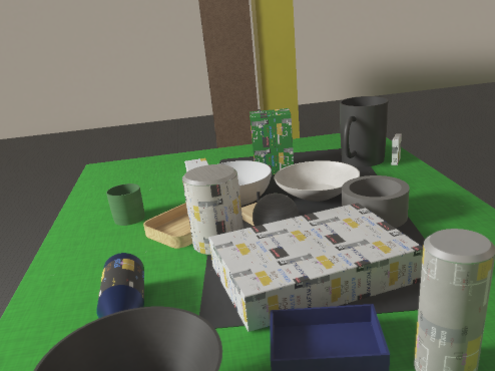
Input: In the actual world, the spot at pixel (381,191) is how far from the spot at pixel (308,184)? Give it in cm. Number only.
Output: 14.9
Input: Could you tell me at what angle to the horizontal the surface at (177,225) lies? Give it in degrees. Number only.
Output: 0
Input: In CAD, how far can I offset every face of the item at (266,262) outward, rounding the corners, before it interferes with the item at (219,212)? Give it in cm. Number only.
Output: 2.0
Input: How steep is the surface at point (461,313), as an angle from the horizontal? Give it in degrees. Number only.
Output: 90
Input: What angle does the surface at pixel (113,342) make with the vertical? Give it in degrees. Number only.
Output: 31
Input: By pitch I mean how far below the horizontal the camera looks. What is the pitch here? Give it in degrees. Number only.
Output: 21
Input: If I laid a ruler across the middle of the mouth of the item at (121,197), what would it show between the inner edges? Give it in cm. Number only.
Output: 5.1
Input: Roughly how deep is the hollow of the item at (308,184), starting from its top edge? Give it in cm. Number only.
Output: 3.1
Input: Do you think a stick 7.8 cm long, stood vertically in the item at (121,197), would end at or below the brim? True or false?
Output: false
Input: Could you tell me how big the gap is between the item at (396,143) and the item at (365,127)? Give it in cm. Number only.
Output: 1.5
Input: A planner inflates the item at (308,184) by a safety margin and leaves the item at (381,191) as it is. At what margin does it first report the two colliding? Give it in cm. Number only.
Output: 0.6
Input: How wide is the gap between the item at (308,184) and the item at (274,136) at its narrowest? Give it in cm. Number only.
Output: 5.2
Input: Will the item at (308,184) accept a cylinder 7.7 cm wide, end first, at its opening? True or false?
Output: true
